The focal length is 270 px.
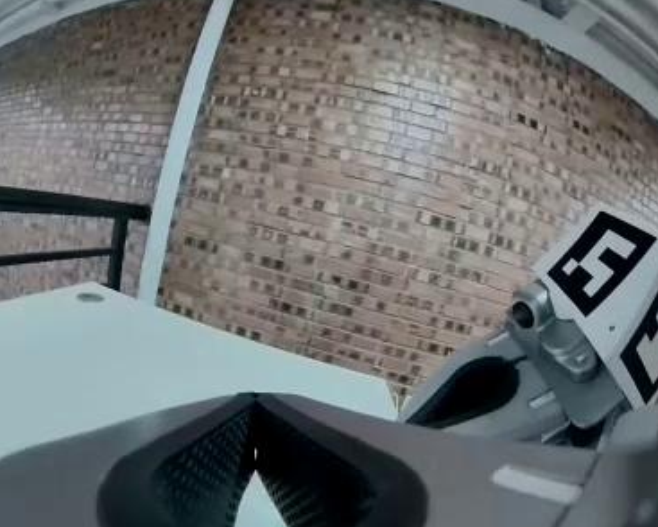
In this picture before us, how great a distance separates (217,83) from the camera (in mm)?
1143

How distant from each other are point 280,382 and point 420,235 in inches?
38.11

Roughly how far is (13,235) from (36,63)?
4.875ft

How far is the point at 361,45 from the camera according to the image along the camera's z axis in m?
1.143

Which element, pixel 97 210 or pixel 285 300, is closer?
pixel 97 210

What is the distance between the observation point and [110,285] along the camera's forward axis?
1.007m

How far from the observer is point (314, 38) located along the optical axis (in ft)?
3.719

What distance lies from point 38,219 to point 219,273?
1500mm

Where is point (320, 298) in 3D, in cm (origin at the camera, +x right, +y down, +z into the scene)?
(-3.8, 16.0, 124.6)

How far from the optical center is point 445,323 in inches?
49.82

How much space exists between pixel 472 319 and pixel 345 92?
1.201 m

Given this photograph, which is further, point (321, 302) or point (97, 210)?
point (321, 302)

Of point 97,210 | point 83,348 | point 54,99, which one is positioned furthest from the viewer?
point 54,99

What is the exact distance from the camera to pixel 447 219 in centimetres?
122.4

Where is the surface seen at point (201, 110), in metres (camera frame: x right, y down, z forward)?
(-0.604, -0.791, 1.154)

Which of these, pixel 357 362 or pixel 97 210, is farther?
pixel 357 362

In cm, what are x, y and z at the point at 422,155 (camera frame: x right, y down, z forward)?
(43.1, -47.9, 119.8)

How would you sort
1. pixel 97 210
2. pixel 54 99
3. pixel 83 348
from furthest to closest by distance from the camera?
pixel 54 99 > pixel 97 210 > pixel 83 348

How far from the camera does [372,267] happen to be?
4.059ft

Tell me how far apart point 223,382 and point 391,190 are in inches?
41.74

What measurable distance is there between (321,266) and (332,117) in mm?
684

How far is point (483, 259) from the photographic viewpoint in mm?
1242

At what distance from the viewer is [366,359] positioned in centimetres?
127.5
